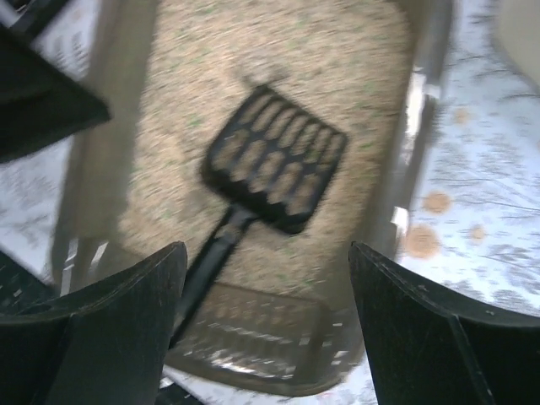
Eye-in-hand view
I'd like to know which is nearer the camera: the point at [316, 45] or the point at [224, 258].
the point at [224, 258]
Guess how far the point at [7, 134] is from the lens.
141 millimeters
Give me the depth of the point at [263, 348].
235 millimeters
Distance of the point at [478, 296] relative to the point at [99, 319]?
320 millimeters
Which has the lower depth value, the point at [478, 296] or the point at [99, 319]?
the point at [99, 319]
